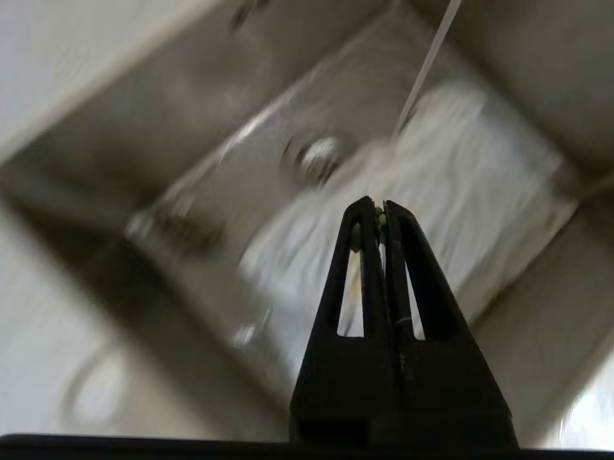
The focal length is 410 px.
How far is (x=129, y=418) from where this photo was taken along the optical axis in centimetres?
27.2

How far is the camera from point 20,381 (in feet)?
0.892

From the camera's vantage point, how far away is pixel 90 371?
0.907ft

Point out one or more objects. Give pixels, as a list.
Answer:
- sink [172,128]

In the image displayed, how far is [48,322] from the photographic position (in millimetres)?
280

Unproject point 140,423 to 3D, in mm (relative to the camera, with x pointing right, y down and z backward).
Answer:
(-107, 125, -272)

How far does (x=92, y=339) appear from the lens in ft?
0.920

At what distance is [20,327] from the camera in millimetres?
278

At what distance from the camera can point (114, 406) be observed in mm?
273

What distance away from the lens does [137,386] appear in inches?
10.87
